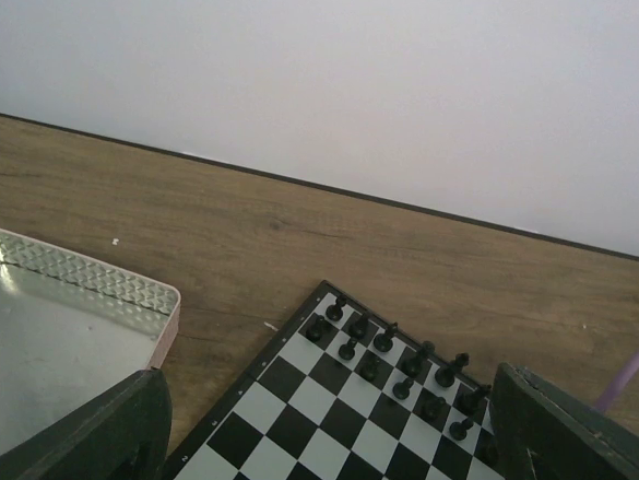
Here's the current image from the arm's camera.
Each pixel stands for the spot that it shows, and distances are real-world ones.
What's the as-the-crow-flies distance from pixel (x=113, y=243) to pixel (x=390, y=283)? About 0.310 meters
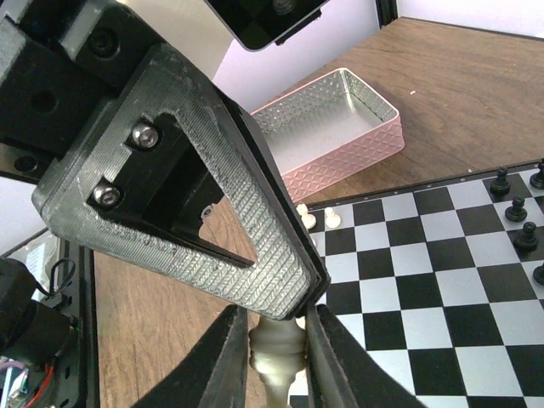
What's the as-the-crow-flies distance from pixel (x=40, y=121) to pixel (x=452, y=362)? About 0.280 meters
